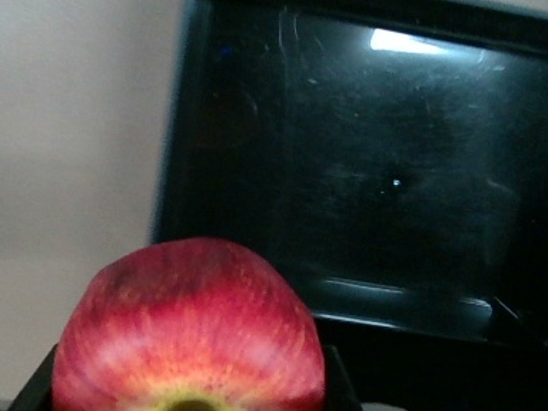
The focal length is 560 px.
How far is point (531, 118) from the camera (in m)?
0.385
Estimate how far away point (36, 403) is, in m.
0.124
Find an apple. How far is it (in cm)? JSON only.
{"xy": [191, 378], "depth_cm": 12.2}
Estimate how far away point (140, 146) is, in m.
0.392
